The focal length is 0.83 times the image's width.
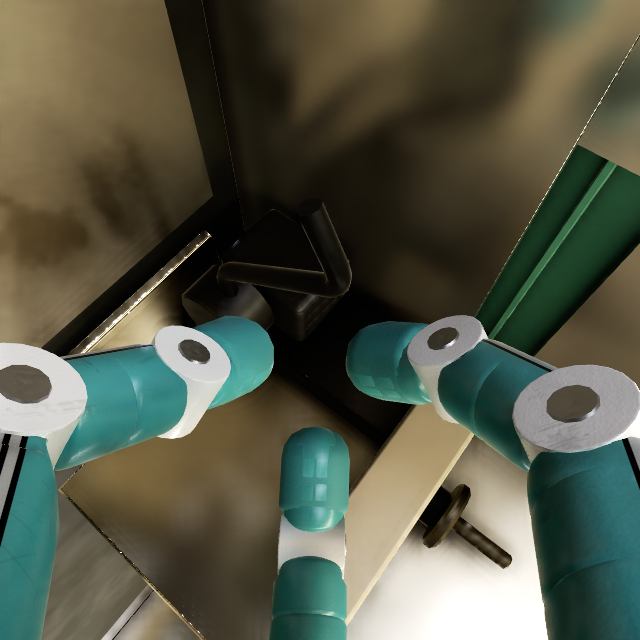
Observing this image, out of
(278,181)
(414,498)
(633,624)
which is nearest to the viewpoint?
(633,624)

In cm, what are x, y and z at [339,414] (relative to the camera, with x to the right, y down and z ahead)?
(0.9, 4.2, 24.0)

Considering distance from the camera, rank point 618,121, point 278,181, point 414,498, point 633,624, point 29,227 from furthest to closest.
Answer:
point 278,181 → point 414,498 → point 29,227 → point 618,121 → point 633,624

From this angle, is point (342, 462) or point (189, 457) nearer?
point (342, 462)

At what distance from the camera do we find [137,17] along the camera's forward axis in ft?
0.497

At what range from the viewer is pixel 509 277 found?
0.185 meters

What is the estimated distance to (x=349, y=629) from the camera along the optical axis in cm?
20.5

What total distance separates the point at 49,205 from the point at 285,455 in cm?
10.5

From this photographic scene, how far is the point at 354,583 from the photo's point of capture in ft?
0.583

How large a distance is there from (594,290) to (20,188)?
0.169m

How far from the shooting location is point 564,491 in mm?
67

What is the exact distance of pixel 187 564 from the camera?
215 mm

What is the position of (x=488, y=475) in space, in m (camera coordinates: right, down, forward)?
(0.073, 0.067, 0.232)

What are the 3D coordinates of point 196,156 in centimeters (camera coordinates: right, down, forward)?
(-4.8, -6.3, 20.8)

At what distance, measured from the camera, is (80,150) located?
0.162 m

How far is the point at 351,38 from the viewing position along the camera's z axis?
0.148 metres

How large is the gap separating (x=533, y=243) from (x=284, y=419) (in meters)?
0.132

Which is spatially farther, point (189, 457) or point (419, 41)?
point (189, 457)

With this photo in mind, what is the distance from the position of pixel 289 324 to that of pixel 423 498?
8.7cm

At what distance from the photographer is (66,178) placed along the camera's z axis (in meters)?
0.164

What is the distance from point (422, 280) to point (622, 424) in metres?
0.145

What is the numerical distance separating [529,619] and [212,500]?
0.440 feet

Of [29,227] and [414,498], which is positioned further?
[414,498]
